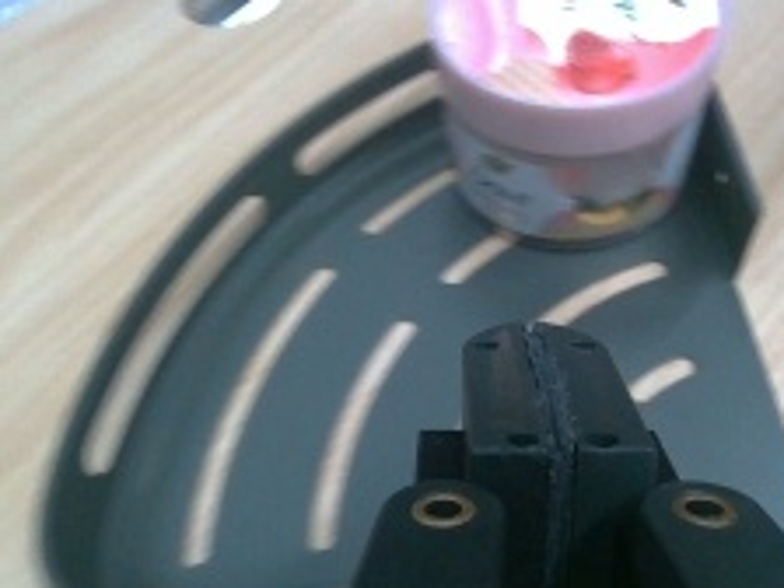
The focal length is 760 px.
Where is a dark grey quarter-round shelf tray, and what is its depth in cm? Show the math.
Pixel: (274, 376)
Edge pixels: (104, 357), (733, 280)
Size in pixels = √((733 - 104)² + (357 - 280)²) = 634 px
Physical size ≈ 21.6 cm
Depth = focal length × physical size / size in pixels = 760 × 21.6 / 634 = 25.9 cm
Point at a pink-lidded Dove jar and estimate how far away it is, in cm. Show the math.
Pixel: (575, 26)
Edge pixels: (446, 96), (708, 96)
Size in pixels = 708 - 446 = 262 px
Physical size ≈ 8.4 cm
Depth = focal length × physical size / size in pixels = 760 × 8.4 / 262 = 24.4 cm
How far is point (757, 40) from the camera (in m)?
0.34
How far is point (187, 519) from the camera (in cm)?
24.8
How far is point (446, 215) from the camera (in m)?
0.30
